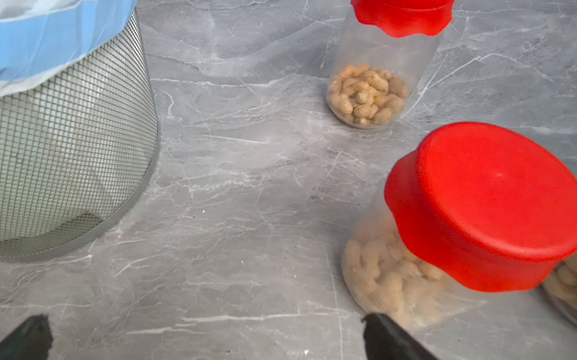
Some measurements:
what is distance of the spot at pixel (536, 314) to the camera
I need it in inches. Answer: 11.1 inches.
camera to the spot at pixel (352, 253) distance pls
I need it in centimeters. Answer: 24.5 centimeters.
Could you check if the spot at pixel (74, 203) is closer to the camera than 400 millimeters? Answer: Yes.
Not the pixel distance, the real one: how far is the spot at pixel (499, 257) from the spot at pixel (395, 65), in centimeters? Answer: 17.2 centimeters.
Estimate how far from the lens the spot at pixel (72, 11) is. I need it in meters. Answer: 0.114 meters.
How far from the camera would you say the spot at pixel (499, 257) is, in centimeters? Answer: 15.8 centimeters.
